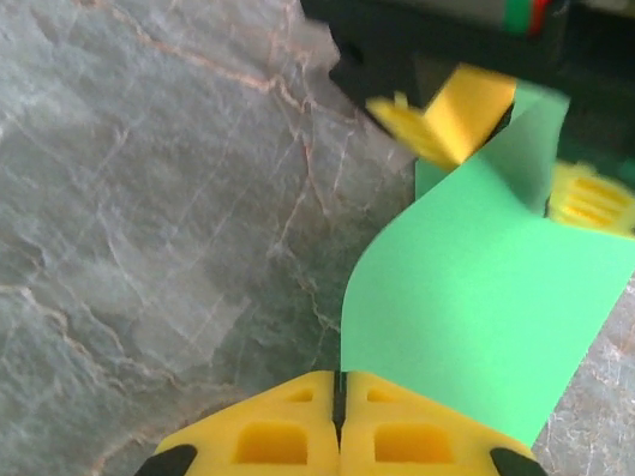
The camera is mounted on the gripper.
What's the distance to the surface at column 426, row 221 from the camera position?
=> ~13.0 centimetres
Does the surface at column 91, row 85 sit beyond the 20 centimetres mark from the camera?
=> no
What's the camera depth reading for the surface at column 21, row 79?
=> ~11.8 centimetres
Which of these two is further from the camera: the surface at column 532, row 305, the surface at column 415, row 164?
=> the surface at column 415, row 164
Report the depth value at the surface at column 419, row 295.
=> ~12.7 centimetres
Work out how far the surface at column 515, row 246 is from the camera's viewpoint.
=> ~13.6 centimetres
